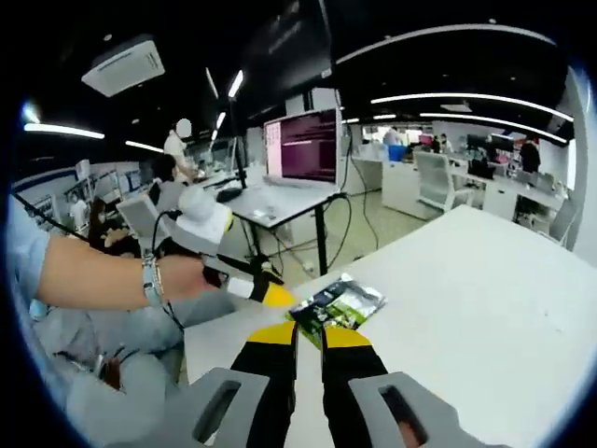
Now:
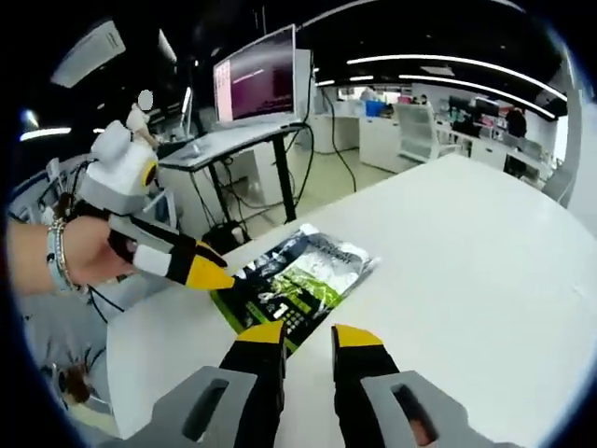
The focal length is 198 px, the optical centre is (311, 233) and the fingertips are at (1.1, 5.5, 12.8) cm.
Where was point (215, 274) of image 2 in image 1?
[283, 296]
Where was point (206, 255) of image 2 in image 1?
[276, 281]
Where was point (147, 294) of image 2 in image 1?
[224, 312]
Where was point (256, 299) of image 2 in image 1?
[316, 318]
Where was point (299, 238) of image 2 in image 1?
[341, 283]
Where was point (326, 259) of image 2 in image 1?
[357, 297]
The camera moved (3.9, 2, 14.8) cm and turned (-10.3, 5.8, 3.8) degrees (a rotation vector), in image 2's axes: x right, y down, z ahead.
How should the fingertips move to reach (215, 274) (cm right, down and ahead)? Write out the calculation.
Same point in image 1: (283, 296)
Lens distortion: too large to triangulate
Depth by eye ≈ 16.9 cm
Right of the camera ≈ -9.0 cm
Down from the camera ≈ 3.9 cm
Offset = (right, down, depth) - fingertips = (-9.0, 3.9, 16.9) - (1.1, 5.5, 12.8) = (-10.1, -1.6, 4.1) cm
If I closed now, would that point be between the fingertips? no
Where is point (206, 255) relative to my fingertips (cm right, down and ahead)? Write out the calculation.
Same point in image 1: (276, 281)
Lens distortion: too large to triangulate
Depth by eye ≈ 20.2 cm
Right of the camera ≈ -11.9 cm
Down from the camera ≈ 2.4 cm
Offset = (right, down, depth) - fingertips = (-11.9, 2.4, 20.2) - (1.1, 5.5, 12.8) = (-13.0, -3.1, 7.4) cm
If I closed now, would that point be between the fingertips? no
